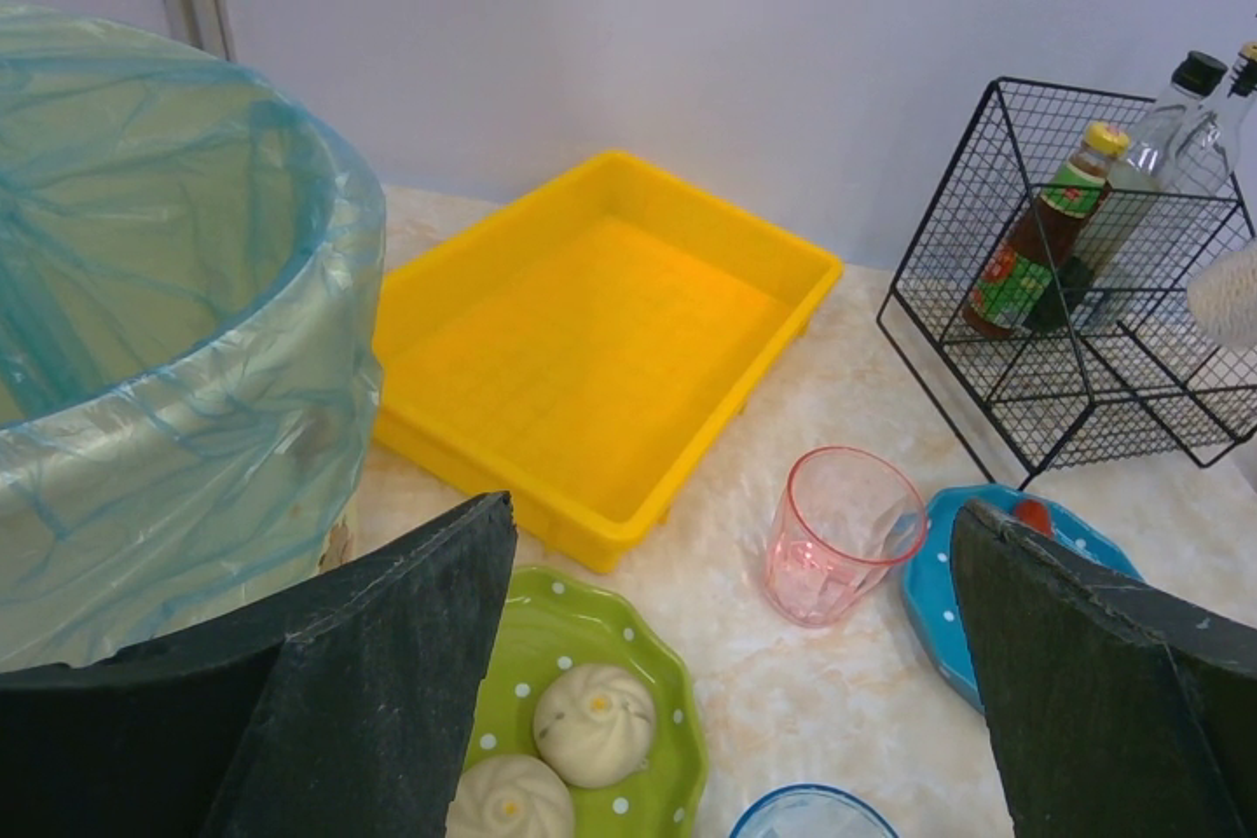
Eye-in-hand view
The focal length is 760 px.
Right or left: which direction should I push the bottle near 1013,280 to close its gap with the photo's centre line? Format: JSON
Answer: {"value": "left"}
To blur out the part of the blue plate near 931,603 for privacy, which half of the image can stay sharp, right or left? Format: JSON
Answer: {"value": "left"}
